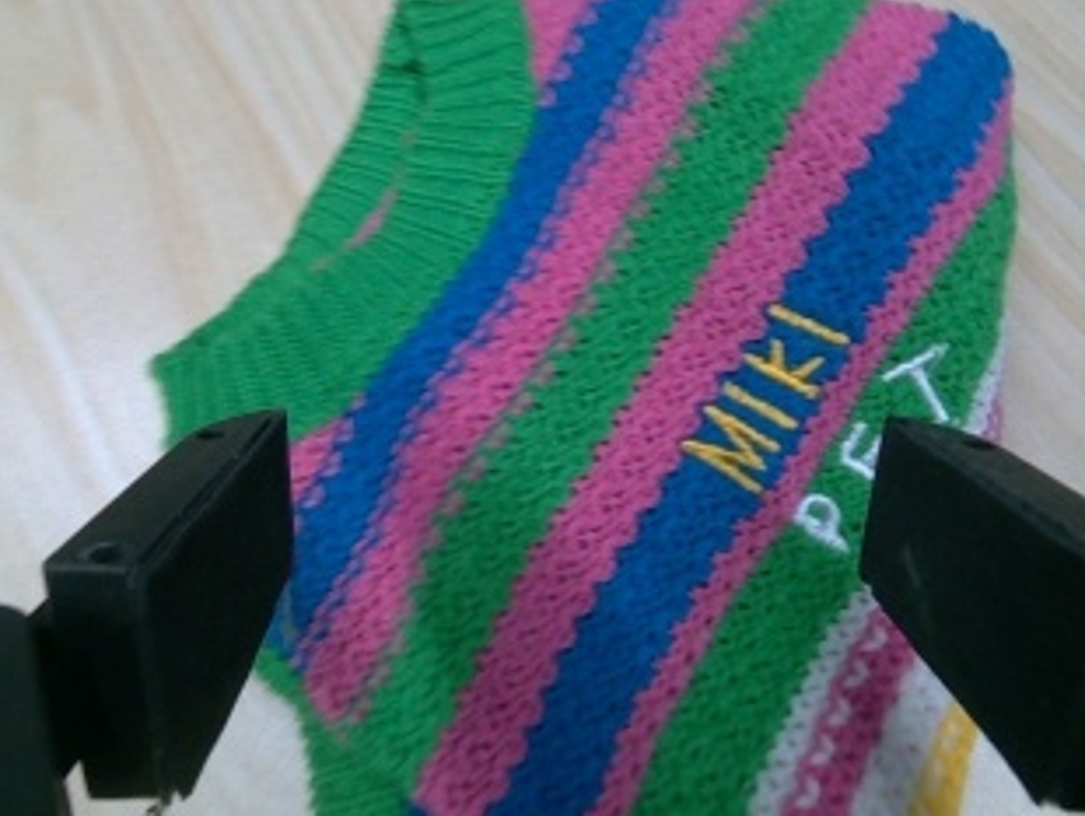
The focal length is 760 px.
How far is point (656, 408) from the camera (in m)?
0.133
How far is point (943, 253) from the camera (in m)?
0.129
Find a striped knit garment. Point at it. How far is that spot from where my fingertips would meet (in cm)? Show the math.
Where the fingertips would meet: at (563, 439), depth ≈ 11.2 cm
Striped knit garment: at (635, 271), depth ≈ 13.9 cm
Forward = object depth - fingertip depth = 13.9 - 11.2 = 2.7 cm
Right of the fingertips ≈ 1.5 cm
Down from the fingertips ≈ -2.9 cm
Distance = √(forward² + right² + down²) = √(2.7² + 1.5² + (-2.9)²) = 4.2 cm
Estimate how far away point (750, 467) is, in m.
0.127
